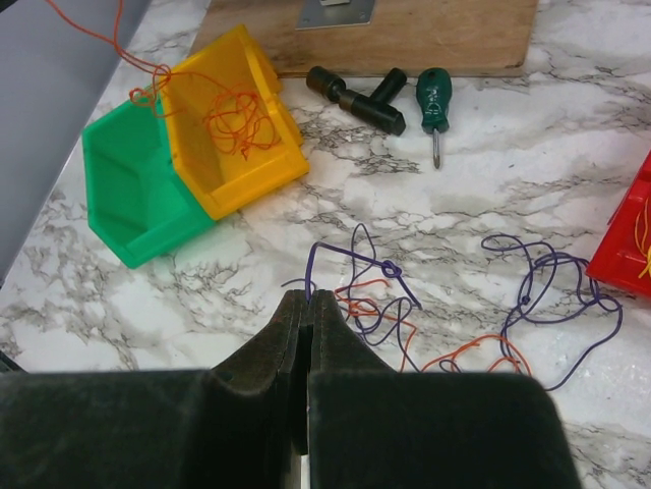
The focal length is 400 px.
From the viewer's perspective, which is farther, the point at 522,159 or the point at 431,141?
the point at 431,141

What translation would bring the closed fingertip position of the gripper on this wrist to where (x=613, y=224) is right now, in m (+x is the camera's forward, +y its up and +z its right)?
(0.106, 0.034, 0.191)

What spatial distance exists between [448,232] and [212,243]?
0.26 m

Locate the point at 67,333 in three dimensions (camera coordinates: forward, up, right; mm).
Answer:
(508, -112, -335)

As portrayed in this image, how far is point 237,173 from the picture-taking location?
47.0 cm

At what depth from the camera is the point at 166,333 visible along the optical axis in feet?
1.46

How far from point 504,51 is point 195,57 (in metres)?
0.32

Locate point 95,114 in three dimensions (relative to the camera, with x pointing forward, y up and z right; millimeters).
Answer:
(631, 211, -372)

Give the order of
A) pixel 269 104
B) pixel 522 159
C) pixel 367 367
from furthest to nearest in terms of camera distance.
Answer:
1. pixel 269 104
2. pixel 522 159
3. pixel 367 367

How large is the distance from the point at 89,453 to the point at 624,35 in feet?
1.54

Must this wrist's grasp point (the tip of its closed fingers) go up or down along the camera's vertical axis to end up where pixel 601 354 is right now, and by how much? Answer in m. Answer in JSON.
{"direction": "down", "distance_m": 0.058}

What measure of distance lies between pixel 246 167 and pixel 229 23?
23.3cm

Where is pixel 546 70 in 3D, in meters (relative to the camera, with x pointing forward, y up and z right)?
(0.367, 0.163, 0.203)

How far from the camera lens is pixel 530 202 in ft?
1.11

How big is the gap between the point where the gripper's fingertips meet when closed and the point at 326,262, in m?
0.25

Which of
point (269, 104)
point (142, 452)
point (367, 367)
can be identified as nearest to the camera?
point (142, 452)

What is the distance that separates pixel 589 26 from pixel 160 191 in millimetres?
500

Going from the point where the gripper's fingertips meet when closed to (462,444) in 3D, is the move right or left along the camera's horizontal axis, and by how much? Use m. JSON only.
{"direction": "right", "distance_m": 0.016}

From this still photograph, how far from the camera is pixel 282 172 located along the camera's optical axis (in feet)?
1.34

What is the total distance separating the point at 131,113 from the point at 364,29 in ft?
0.96

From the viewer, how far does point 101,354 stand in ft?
1.56

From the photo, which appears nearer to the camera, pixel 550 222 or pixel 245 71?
pixel 550 222

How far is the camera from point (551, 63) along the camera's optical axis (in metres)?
0.37

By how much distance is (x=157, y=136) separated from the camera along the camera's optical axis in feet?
1.70

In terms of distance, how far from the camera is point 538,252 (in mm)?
324

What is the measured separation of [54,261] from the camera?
0.56 m

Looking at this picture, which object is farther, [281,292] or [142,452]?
[281,292]
